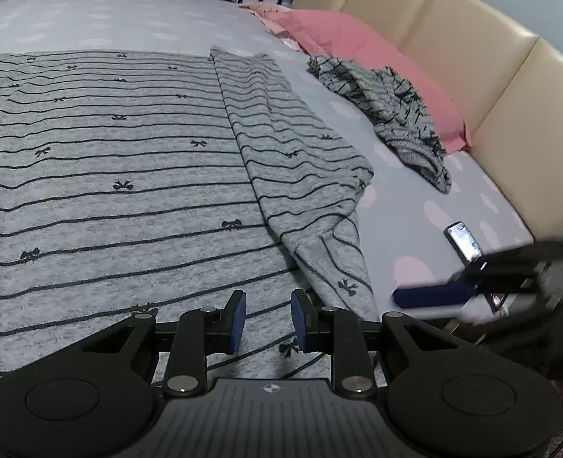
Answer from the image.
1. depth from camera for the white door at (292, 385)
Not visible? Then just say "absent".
absent
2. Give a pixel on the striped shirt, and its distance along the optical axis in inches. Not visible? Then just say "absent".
(110, 168), 9.4 inches
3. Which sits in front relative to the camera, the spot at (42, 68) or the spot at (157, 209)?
The spot at (157, 209)
